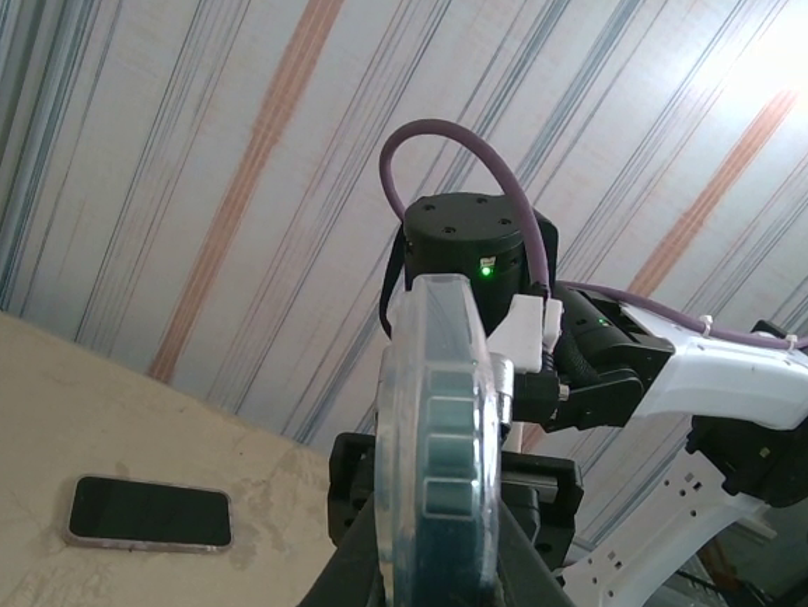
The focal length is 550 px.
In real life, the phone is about 145 millimeters long.
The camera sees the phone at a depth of 506 millimeters.
